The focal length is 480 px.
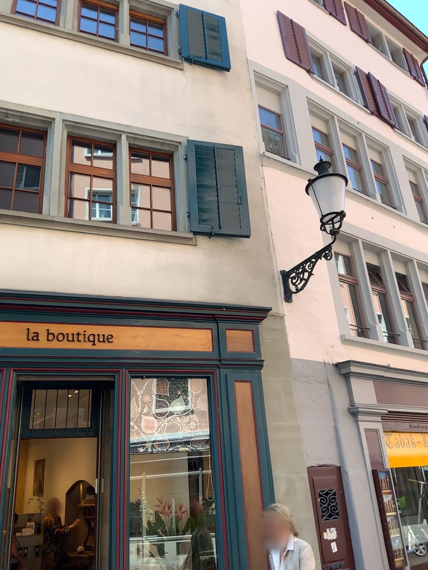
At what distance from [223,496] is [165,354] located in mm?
1467

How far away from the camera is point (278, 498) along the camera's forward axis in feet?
15.8

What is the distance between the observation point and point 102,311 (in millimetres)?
4754

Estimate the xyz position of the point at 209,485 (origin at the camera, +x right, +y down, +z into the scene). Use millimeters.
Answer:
(-52, 1987, 4688)

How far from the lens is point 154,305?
16.1 ft

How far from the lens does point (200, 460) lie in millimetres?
4777

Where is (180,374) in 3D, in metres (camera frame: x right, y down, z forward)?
(-0.35, 0.93, 4.90)

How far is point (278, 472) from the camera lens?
4.90 meters

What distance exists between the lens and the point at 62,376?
4.48 meters

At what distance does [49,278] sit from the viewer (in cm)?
473

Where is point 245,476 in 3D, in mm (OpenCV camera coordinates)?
(295, 1880, 4641)

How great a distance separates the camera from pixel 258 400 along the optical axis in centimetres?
497

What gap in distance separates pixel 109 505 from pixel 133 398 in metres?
0.96

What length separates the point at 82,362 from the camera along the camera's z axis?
454 centimetres
